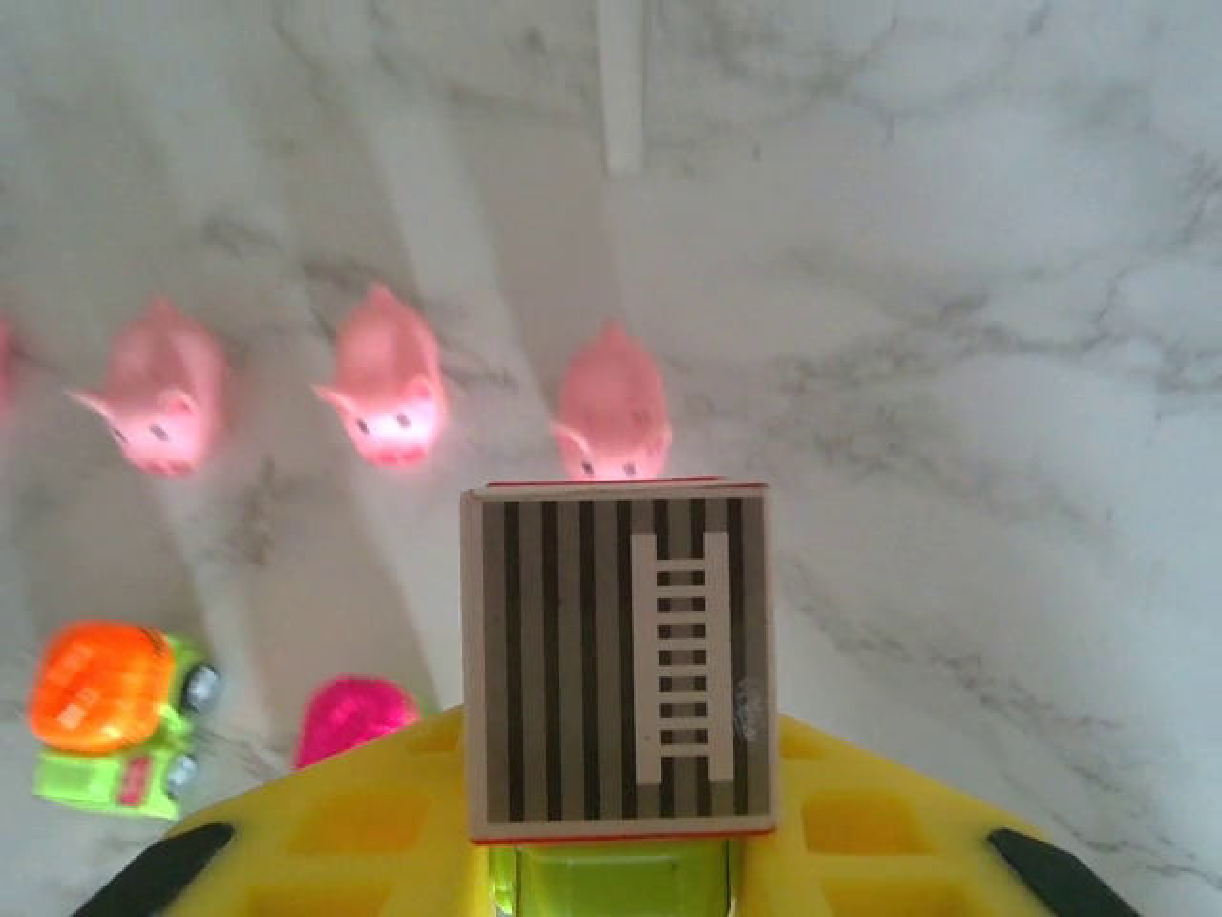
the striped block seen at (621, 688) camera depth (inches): 2.5
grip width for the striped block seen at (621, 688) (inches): 1.0
